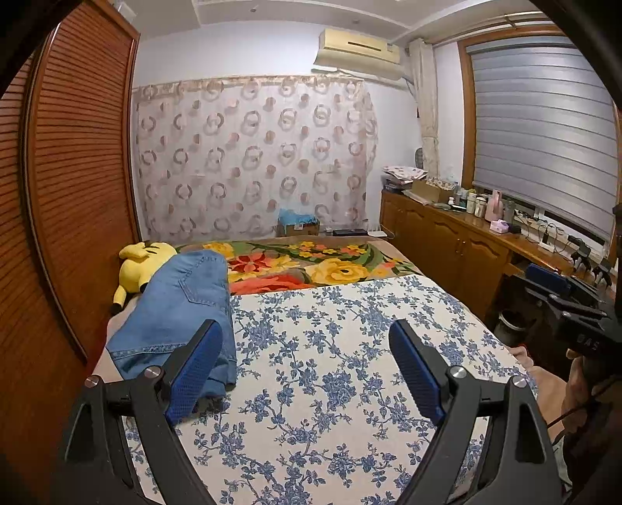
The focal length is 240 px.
1. What depth does the camera see the yellow plush toy at (141, 264) at? Reply in plain English.
Relative to the camera, the yellow plush toy at (141, 264) sits at a depth of 32.6 inches.
2. How far off is the blue denim pants at (182, 306) from whoever took this picture? Reply in plain English.
The blue denim pants at (182, 306) is at a depth of 13.0 inches.
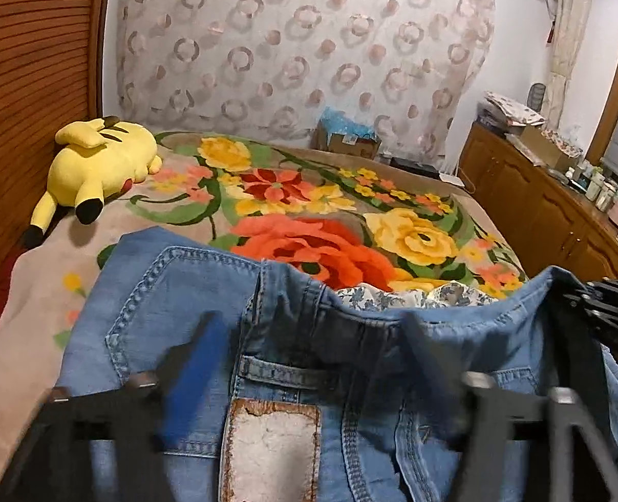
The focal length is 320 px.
3. What depth does the camera see the jeans at (318, 382) at? Reply in plain English.
Relative to the camera, the jeans at (318, 382) sits at a depth of 6.6 inches.
4. How far off is pixel (240, 27) from whoever took this picture? Reply in plain English.
Pixel (240, 27) is at a depth of 51.9 inches.
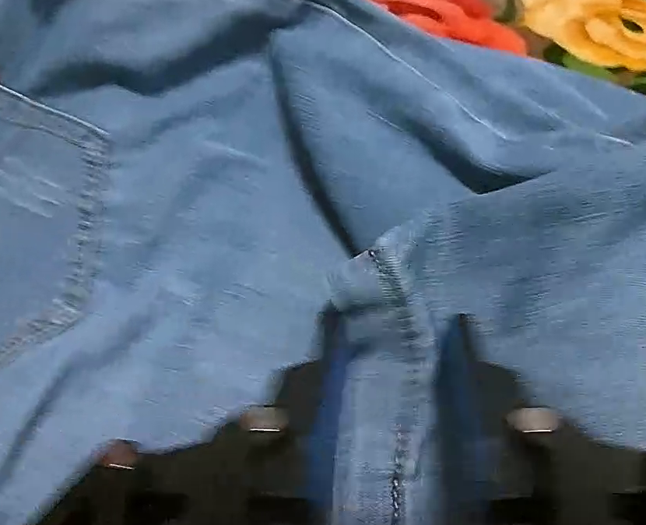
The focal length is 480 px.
5. What depth does the camera see the floral blanket at (619, 27) at? Reply in plain English.
Relative to the camera, the floral blanket at (619, 27) sits at a depth of 23.2 inches.
6. How far off is the pants at (557, 222) from whoever took this picture? Reply in plain English.
The pants at (557, 222) is at a depth of 5.5 inches.
